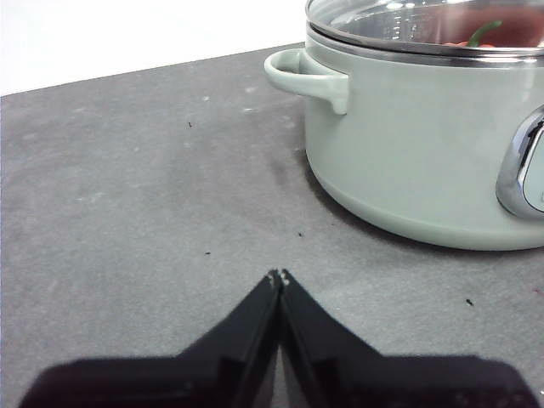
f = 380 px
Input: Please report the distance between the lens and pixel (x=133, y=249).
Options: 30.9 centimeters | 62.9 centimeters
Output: 30.9 centimeters
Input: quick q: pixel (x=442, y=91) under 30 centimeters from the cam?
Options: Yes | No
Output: Yes
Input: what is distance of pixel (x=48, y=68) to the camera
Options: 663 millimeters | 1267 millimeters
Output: 663 millimeters
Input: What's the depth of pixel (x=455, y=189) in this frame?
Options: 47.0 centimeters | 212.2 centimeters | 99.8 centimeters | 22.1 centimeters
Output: 22.1 centimeters
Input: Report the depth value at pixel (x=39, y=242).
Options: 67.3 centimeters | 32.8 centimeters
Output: 32.8 centimeters
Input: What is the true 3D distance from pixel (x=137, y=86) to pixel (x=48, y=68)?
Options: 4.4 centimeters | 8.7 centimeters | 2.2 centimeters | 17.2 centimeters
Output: 17.2 centimeters
